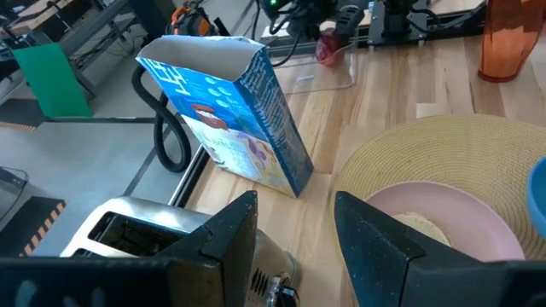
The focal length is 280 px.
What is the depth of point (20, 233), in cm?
210.7
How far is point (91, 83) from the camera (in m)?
3.399
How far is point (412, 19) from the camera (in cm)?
67.4
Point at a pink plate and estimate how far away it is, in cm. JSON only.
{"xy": [476, 229], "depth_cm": 35.4}
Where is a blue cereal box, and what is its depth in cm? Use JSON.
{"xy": [213, 73], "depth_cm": 31.7}
